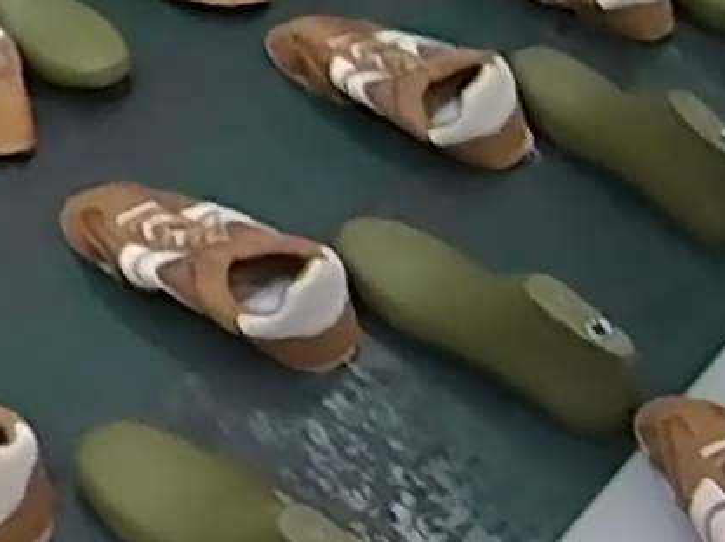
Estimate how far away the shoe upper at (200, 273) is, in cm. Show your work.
Endpoints: (69, 196), (358, 346)
True size ~ 23.9 cm
Size in pixels = sqrt((358 - 69)**2 + (346 - 196)**2) = 326 px
Focal length ~ 1290 px
Distance from the camera = focal length * true size / size in pixels = 1290 * 23.9 / 326 = 94.6 cm
